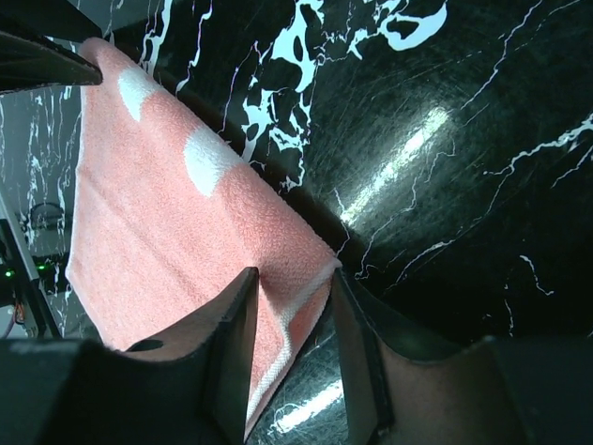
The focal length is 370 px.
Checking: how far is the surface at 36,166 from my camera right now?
From the viewpoint of this photo, the surface at 36,166 is 42.0 centimeters away.
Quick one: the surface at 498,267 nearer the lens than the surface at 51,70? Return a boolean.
True
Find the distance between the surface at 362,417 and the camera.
In camera coordinates, the surface at 362,417 has a depth of 7.9 centimeters.
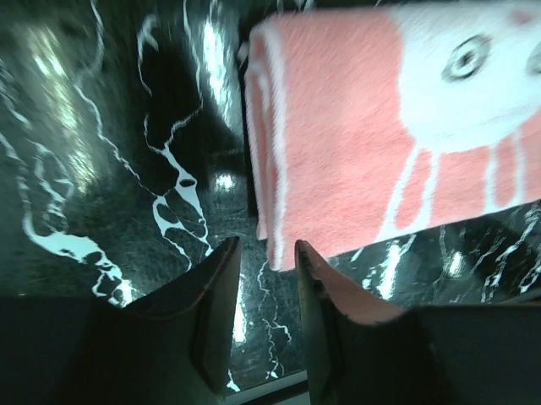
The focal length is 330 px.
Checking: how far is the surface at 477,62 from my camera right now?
From the viewpoint of this photo, the surface at 477,62 is 15.5 centimeters away.
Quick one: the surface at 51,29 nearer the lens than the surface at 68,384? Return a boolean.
False
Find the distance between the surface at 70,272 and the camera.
In camera coordinates, the surface at 70,272 has a depth of 16.5 centimeters.
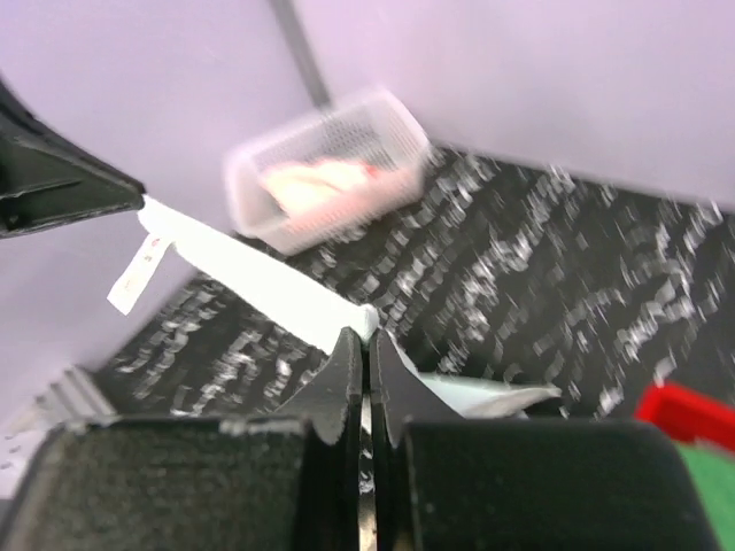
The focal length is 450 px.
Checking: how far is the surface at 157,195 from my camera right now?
From the viewpoint of this photo, the surface at 157,195 is 81.5 centimeters away.
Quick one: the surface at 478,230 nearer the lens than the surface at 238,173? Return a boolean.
True
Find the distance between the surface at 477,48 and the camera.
In camera coordinates, the surface at 477,48 has a depth of 68.6 centimeters.
